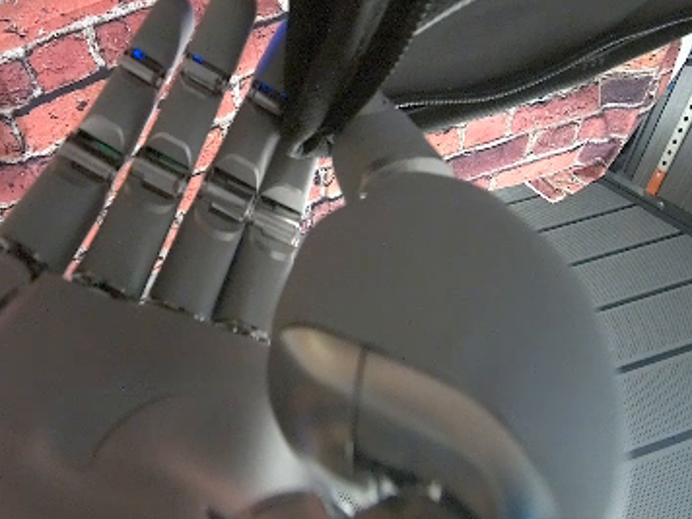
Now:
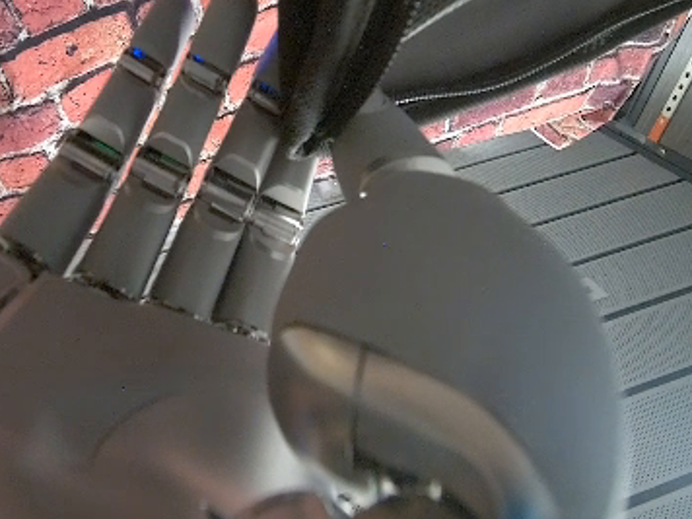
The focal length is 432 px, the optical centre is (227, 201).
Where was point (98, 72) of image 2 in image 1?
hidden
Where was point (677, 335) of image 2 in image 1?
[685, 393]
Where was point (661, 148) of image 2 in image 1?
[660, 201]
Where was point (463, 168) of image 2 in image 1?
hidden
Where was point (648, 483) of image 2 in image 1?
out of view
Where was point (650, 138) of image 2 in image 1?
[648, 191]
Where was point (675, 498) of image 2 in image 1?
out of view
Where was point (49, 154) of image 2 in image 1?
hidden
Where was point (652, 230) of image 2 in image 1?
[654, 283]
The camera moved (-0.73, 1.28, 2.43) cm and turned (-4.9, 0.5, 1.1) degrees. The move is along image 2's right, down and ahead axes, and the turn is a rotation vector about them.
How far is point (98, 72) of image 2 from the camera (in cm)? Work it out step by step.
Same point in image 1: hidden, so can't triangulate
Depth by eye ≈ 64.2 cm
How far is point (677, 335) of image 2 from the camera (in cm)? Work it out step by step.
Same point in image 1: (685, 393)
Lens distortion: small, but non-square pixels can throw off triangulation
Depth by eye ≈ 134.2 cm
